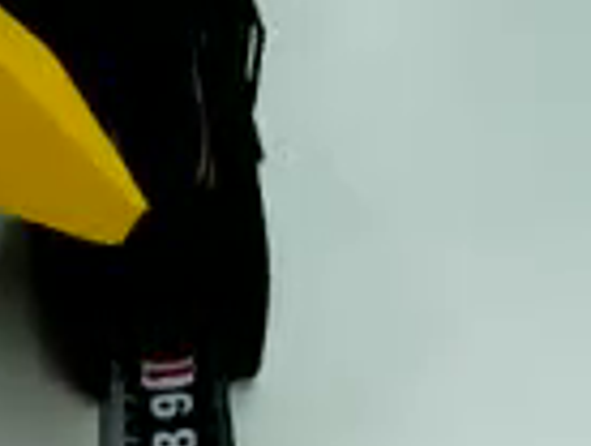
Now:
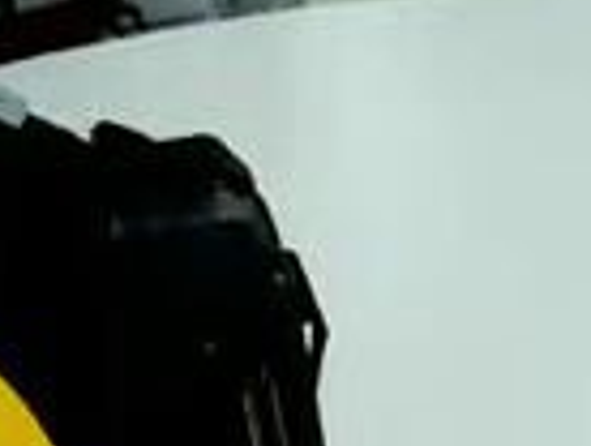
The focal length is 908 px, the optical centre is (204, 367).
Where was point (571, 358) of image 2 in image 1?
[500, 120]
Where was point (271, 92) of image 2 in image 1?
out of view
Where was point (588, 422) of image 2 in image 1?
[506, 168]
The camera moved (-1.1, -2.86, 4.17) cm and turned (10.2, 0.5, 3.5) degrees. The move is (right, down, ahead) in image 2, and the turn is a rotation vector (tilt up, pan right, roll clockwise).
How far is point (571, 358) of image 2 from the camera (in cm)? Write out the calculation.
Same point in image 1: (500, 120)
Lens distortion: too large to triangulate
Estimated depth ≈ 21.0 cm
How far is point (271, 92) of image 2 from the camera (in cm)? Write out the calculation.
Same point in image 1: out of view, so can't triangulate
Estimated depth ≈ 36.3 cm
